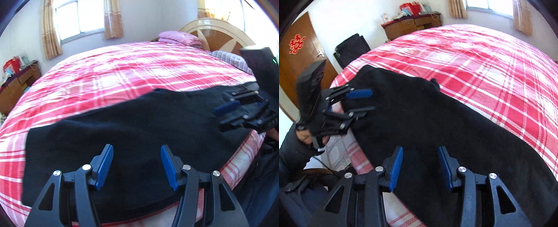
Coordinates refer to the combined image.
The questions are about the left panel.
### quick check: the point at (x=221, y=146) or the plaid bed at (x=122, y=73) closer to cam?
the point at (x=221, y=146)

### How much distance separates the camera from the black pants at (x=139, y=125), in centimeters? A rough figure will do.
14 cm

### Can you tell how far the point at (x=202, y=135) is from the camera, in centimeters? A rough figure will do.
14 cm

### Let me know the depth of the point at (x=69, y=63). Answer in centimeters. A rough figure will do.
57 cm

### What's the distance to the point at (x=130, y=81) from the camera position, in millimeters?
260 mm

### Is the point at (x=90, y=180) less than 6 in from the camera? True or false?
true

